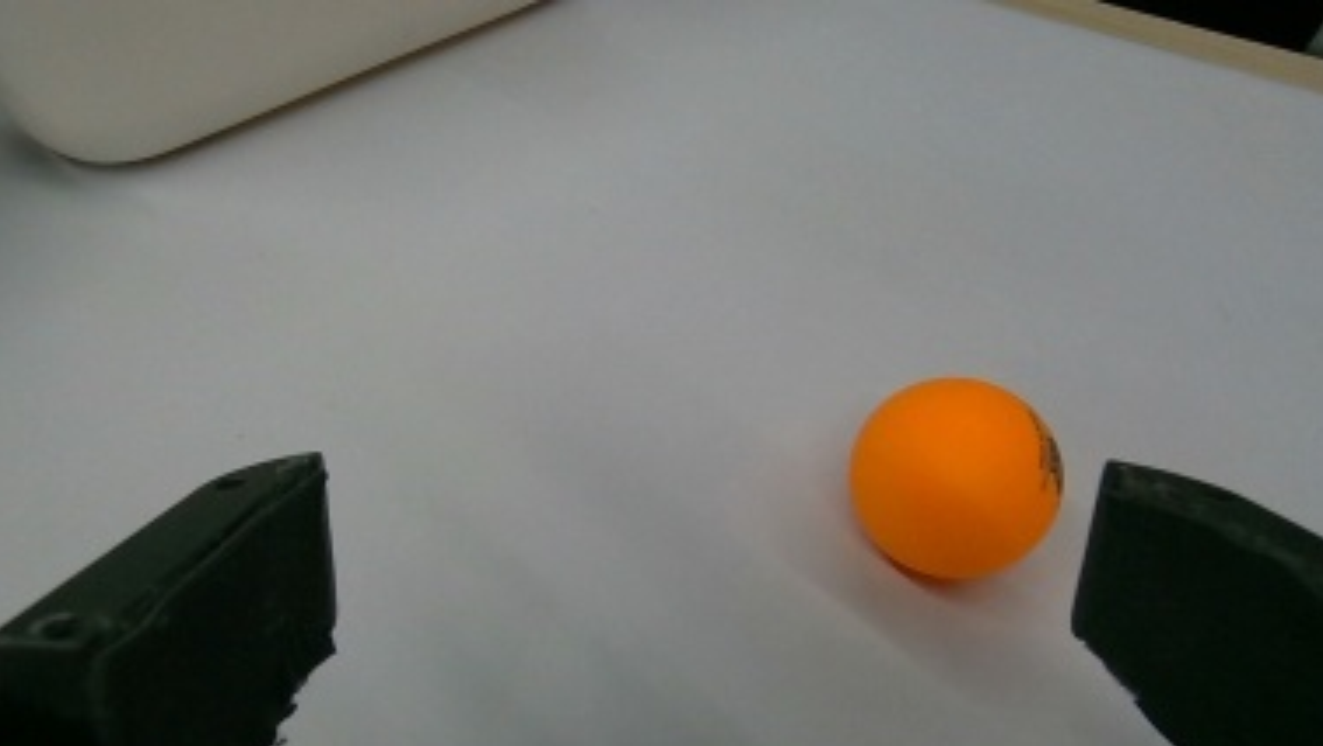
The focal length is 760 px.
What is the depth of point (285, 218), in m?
0.249
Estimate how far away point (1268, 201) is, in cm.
24.3
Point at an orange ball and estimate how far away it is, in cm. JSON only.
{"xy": [953, 478], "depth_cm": 14.0}
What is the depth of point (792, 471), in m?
0.179
